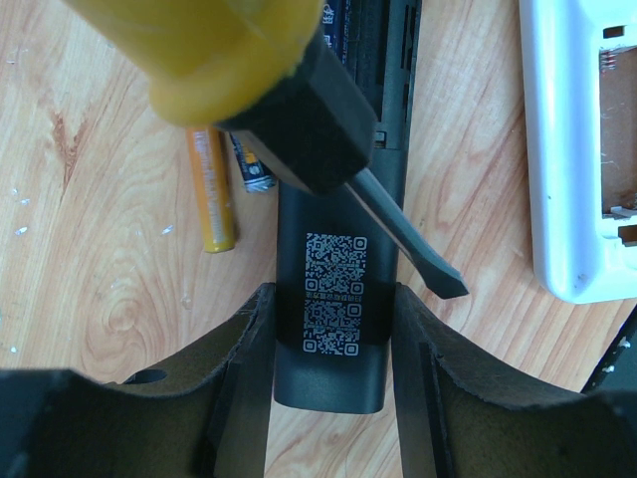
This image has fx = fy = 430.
Which side of the image centre is crowded by the white remote at x=557, y=198, left or right?
A. right
B. left
A
If this photo were rotated 90 degrees counterclockwise, would the black remote at x=323, y=214 be above or below the white remote at x=557, y=198?
A. below
B. above
A
